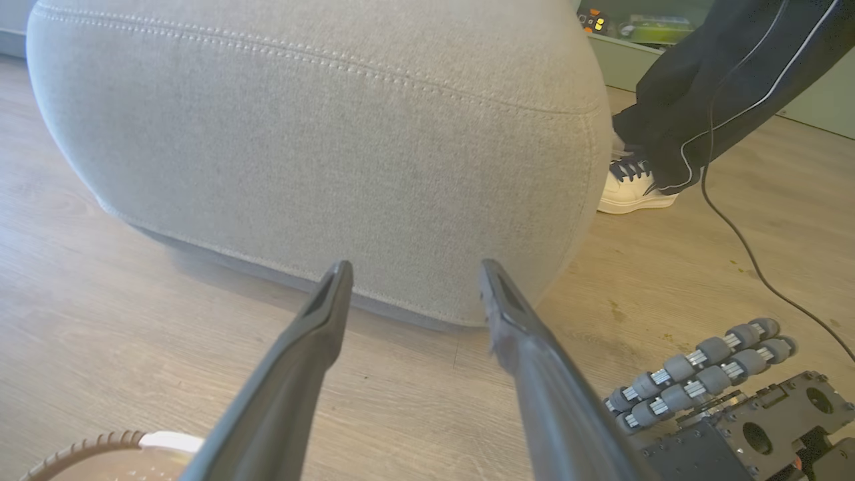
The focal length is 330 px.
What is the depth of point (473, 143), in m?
0.23
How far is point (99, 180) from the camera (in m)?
0.34
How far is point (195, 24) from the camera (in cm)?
23.6
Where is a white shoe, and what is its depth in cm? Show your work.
Pixel: (630, 192)
Edges: (630, 154), (638, 209)
Span in the image = √((638 - 630)² + (209 - 154)²) = 56 px
True span ≈ 12.7 cm
Distance from the camera = focal length · true span / span in the image = 330 · 12.7 / 56 = 74.8 cm
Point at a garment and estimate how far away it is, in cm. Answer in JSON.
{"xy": [651, 125], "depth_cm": 68.3}
